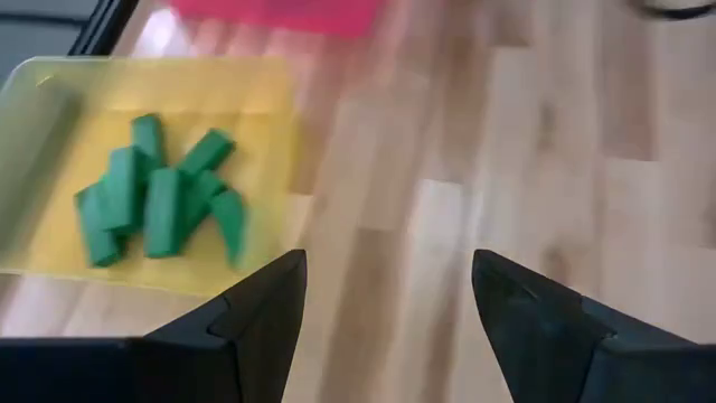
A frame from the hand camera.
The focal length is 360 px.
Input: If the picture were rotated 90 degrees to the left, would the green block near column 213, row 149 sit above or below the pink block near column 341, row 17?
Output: Below.
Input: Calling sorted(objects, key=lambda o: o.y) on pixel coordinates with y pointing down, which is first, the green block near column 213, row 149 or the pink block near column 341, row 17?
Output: The pink block.
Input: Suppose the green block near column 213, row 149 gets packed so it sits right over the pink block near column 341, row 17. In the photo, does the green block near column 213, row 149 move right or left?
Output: Right.
